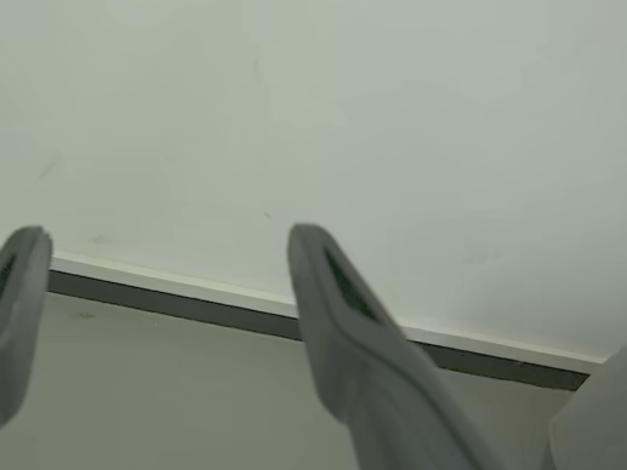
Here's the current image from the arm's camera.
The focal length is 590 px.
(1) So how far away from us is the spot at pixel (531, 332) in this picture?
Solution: 37.2 inches
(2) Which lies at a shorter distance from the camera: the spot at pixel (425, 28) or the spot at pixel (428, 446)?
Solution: the spot at pixel (428, 446)
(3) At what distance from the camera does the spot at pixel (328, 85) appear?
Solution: 26.2 inches
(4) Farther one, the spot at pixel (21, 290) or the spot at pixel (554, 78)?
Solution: the spot at pixel (554, 78)
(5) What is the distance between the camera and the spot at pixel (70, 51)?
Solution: 22.8 inches
